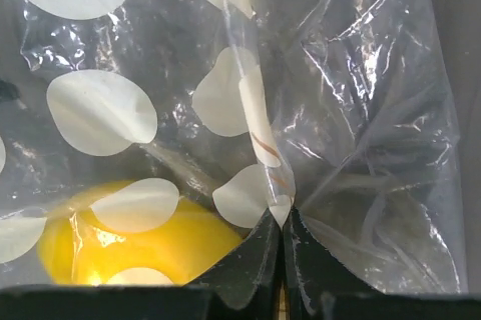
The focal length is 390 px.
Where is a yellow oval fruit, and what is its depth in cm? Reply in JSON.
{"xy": [82, 251], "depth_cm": 15.3}
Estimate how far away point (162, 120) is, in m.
0.147
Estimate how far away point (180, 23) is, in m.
0.137
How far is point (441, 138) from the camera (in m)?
0.127
